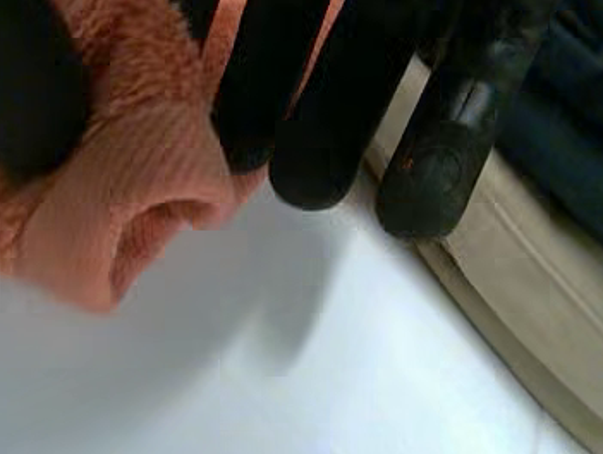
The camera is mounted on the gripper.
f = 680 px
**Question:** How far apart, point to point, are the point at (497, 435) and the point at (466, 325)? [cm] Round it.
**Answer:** 3 centimetres

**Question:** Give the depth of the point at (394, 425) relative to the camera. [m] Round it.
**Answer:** 0.16 metres

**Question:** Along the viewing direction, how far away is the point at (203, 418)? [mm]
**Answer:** 127 millimetres

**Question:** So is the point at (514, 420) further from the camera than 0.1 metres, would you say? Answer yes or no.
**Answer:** Yes

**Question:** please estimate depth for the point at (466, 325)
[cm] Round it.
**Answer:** 19 centimetres

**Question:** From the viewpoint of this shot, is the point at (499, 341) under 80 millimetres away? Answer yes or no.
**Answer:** No

